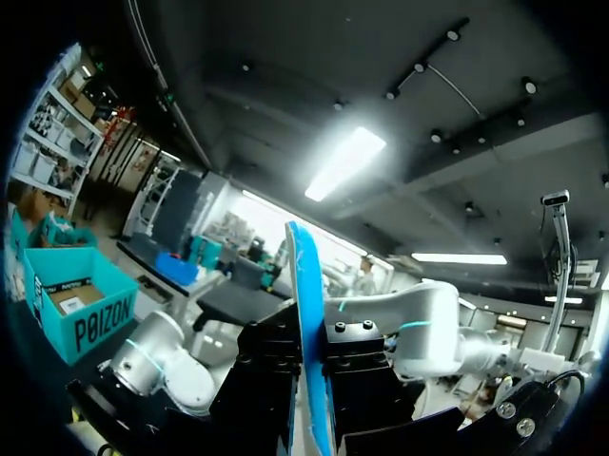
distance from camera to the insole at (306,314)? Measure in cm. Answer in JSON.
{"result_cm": 8.8}
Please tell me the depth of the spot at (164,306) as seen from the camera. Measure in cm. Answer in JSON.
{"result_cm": 125.8}
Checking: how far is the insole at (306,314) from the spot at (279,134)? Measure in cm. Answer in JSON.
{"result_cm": 341.8}
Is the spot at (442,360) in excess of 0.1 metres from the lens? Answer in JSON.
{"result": true}
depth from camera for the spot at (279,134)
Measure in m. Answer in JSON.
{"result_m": 3.021}
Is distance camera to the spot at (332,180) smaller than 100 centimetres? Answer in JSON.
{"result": false}
